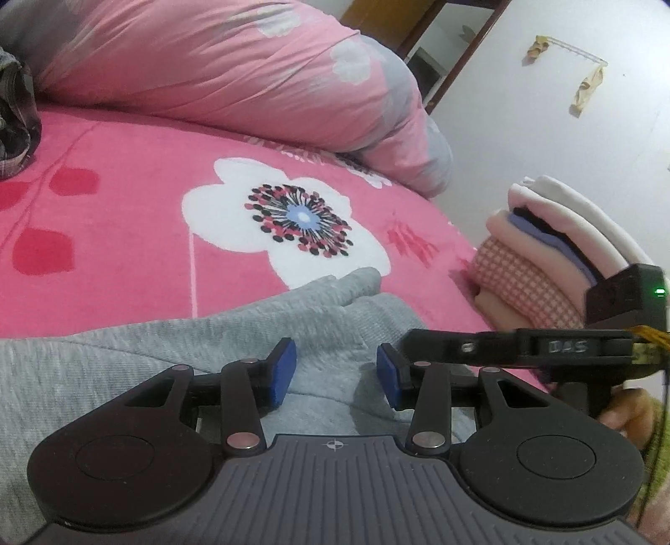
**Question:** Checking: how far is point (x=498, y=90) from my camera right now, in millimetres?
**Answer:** 1374 mm

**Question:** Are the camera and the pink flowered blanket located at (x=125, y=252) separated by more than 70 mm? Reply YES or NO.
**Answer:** YES

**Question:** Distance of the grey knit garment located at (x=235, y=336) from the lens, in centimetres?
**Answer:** 13.4 cm

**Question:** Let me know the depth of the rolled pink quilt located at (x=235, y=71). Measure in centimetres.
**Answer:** 31.9 cm

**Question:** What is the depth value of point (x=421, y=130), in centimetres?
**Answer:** 72.9 cm

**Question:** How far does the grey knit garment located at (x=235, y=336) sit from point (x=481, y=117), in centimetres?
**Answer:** 182.8 cm

